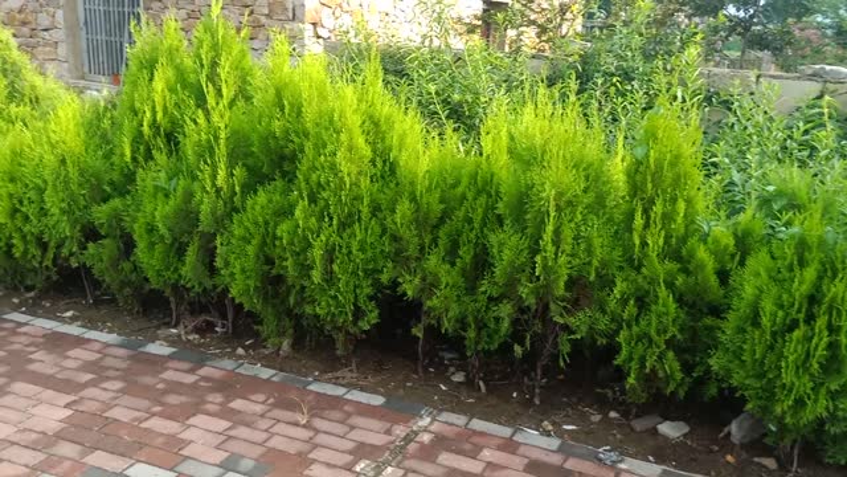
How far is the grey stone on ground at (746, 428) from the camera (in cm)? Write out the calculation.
Endpoints: (730, 440), (760, 420)
Physical span ≈ 15.7 cm
Apparent span = √((760 - 730)² + (440 - 420)²) = 36 px
Focal length ≈ 770 px
Depth = focal length · physical span / apparent span = 770 · 15.7 / 36 = 335.8 cm
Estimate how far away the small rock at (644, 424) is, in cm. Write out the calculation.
Endpoints: (630, 427), (663, 418)
Physical span ≈ 15.2 cm
Apparent span = √((663 - 630)² + (427 - 418)²) = 34 px
Depth = focal length · physical span / apparent span = 770 · 15.2 / 34 = 344.2 cm
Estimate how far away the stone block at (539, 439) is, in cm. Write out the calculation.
Endpoints: (514, 434), (559, 445)
Physical span ≈ 20.2 cm
Apparent span = √((559 - 514)² + (445 - 434)²) = 46 px
Depth = focal length · physical span / apparent span = 770 · 20.2 / 46 = 338.1 cm
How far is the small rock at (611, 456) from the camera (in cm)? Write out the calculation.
Endpoints: (597, 449), (620, 463)
Physical span ≈ 11.3 cm
Apparent span = √((620 - 597)² + (463 - 449)²) = 27 px
Depth = focal length · physical span / apparent span = 770 · 11.3 / 27 = 322.3 cm
